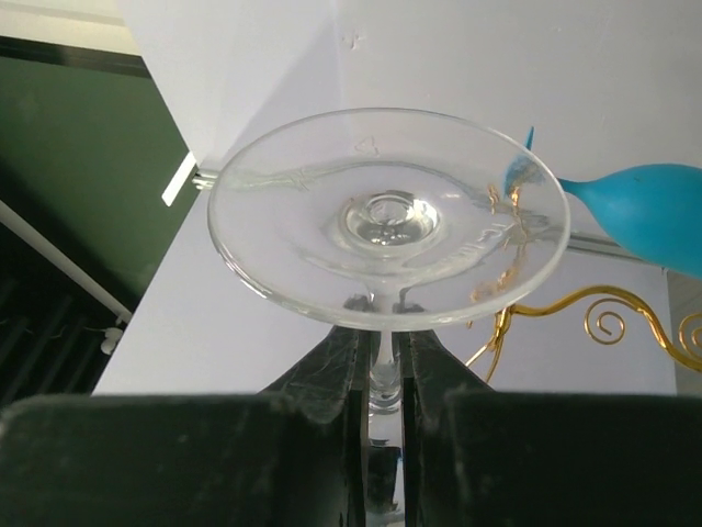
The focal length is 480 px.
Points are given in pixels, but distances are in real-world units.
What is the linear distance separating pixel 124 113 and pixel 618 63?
1.169 meters

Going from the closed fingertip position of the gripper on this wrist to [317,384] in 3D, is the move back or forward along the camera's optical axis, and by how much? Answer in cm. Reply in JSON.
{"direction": "back", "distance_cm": 6.3}

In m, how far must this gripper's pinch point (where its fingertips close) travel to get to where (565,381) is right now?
0.744

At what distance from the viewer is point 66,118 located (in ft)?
4.389

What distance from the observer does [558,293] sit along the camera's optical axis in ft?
2.808

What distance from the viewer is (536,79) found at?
2.088 ft

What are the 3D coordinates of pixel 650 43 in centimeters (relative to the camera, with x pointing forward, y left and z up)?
(55.0, -37.2, 27.3)

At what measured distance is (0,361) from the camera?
5.810 ft

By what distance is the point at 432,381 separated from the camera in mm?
85

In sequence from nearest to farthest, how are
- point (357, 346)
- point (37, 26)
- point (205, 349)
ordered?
point (357, 346) → point (205, 349) → point (37, 26)

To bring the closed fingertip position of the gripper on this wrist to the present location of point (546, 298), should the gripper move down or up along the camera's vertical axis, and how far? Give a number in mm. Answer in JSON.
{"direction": "down", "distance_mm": 48}

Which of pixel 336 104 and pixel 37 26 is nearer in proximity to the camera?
pixel 336 104

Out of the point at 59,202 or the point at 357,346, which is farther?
the point at 59,202

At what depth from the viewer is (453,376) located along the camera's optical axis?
0.292 ft

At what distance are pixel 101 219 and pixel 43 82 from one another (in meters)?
0.584

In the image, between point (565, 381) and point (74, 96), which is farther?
point (74, 96)

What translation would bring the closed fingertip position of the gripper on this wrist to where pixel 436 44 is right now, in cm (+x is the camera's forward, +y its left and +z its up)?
(48.7, -10.5, 31.5)

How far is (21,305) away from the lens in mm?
1805

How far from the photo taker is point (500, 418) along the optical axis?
36mm

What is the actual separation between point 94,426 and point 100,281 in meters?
2.210

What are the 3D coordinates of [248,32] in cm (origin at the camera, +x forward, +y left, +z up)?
(70.3, 14.6, 33.5)

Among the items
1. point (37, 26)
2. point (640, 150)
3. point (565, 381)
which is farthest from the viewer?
point (37, 26)

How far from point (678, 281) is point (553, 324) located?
214 millimetres

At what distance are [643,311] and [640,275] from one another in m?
0.553

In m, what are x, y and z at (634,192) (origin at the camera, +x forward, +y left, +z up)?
(0.335, -0.213, 0.053)

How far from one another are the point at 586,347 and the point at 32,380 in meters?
1.962

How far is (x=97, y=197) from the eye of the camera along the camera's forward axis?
1632 millimetres
